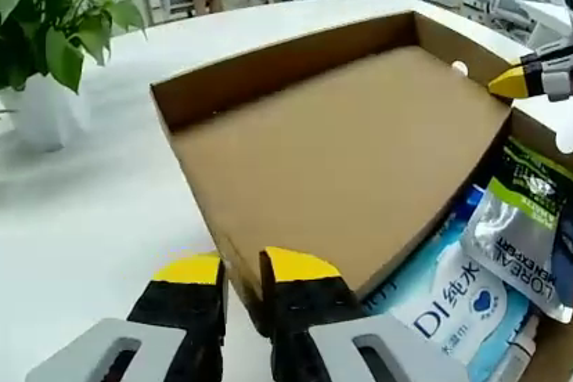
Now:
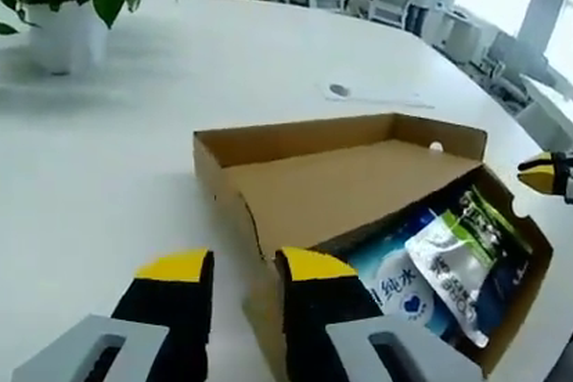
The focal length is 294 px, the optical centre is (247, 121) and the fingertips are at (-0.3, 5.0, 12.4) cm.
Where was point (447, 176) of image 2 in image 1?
[486, 139]
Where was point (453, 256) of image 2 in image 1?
[514, 232]
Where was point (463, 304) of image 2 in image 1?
[538, 283]
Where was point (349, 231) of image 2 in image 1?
[398, 252]
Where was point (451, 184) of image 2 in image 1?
[491, 146]
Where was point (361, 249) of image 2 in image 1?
[412, 260]
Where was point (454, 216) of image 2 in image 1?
[501, 182]
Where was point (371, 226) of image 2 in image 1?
[414, 238]
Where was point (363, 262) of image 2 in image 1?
[416, 273]
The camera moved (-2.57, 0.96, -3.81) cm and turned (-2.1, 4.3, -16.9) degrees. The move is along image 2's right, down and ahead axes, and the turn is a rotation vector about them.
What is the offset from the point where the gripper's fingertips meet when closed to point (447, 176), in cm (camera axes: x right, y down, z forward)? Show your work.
Same point in image 1: (486, 139)
Lens distortion: too large to triangulate
Depth ~ 23.9 cm
Right of the camera ~ 20.0 cm
Down from the camera ~ 5.5 cm
Offset = (right, down, depth) - fingertips = (20.0, 5.5, 23.9) - (-0.3, 5.0, 12.4) = (20.3, 0.5, 11.5) cm
Between the fingers? no
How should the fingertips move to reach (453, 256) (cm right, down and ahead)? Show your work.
Same point in image 1: (514, 232)
Lens distortion: too large to triangulate
Depth ~ 17.8 cm
Right of the camera ~ 17.0 cm
Down from the camera ~ 11.2 cm
Offset = (right, down, depth) - fingertips = (17.0, 11.2, 17.8) - (-0.3, 5.0, 12.4) = (17.3, 6.2, 5.4) cm
Between the fingers? no
